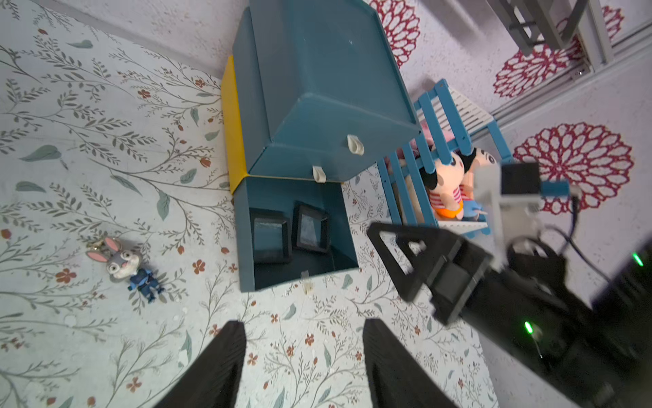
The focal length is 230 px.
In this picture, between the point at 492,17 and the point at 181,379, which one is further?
the point at 492,17

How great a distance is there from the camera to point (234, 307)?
31.0 cm

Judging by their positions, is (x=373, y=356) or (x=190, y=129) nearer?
(x=373, y=356)

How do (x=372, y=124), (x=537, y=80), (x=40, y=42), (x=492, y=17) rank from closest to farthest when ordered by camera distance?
(x=372, y=124) < (x=40, y=42) < (x=492, y=17) < (x=537, y=80)

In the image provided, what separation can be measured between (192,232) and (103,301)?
0.360ft

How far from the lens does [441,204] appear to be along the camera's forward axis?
22.23 inches

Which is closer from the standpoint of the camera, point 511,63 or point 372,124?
point 372,124

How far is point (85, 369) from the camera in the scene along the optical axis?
0.727 ft

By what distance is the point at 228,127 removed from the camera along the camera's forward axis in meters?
0.368

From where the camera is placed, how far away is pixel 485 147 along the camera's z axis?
682 mm

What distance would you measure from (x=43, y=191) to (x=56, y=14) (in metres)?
0.247

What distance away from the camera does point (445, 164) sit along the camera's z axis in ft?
1.586

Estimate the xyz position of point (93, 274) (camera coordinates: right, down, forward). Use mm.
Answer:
(-234, 74, 246)

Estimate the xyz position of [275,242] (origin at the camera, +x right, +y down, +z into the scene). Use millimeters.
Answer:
(-55, 61, 361)

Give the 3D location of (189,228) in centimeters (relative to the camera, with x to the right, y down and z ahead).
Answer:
(-16.4, 3.4, 31.2)

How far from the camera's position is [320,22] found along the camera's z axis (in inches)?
9.70

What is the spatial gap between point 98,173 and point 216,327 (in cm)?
22.9

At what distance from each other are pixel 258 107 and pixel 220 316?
25.0 cm

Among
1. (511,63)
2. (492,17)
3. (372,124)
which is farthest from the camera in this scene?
(511,63)

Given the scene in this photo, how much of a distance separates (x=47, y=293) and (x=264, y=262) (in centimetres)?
22.4

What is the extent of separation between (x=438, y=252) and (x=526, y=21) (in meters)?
0.356

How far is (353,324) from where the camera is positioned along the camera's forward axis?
411mm

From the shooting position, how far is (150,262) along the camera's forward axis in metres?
0.277
